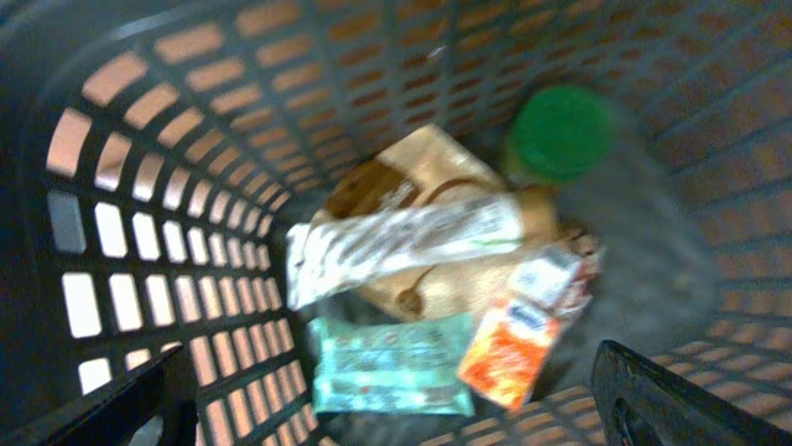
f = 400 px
If this image were spun half a turn, would the gripper appear right of the orange packet at 517,332? Return JSON.
=> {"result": "yes"}
Turn this photo upside down. Is the gripper then to the right or left of the orange packet at 517,332? Return JSON.
=> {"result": "right"}
